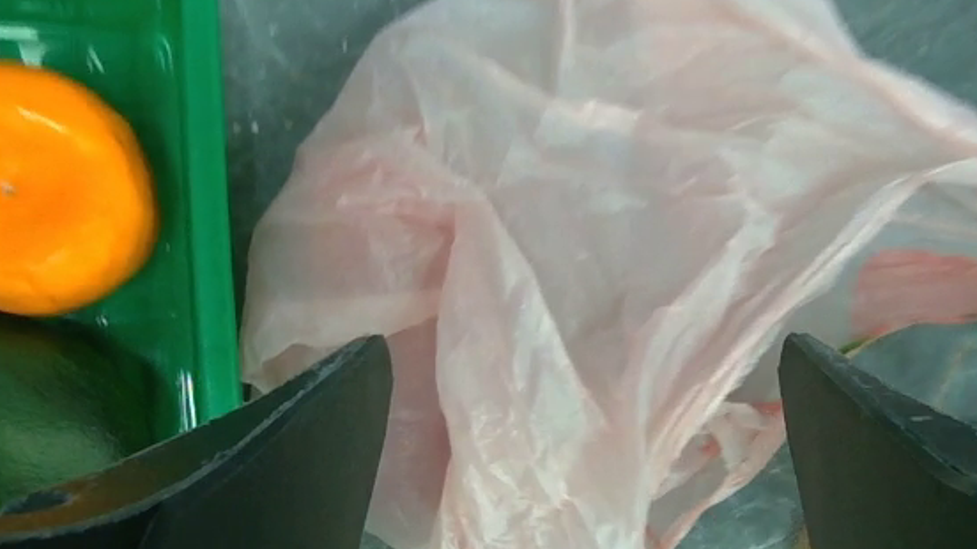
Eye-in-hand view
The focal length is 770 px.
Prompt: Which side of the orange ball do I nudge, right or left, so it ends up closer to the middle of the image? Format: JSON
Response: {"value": "left"}

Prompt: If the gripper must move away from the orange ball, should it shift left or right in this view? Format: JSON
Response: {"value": "right"}

